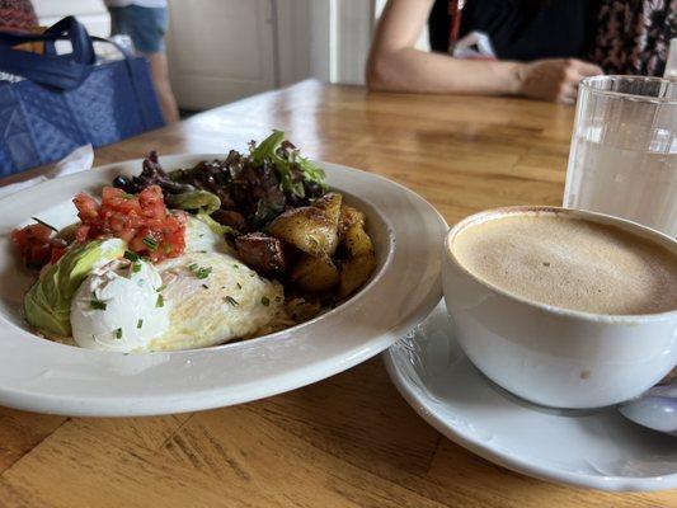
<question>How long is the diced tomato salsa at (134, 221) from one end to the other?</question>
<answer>6.3 cm</answer>
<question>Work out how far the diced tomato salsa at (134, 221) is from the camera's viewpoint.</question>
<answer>44.5 cm</answer>
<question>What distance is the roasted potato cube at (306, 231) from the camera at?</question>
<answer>46.9 cm</answer>
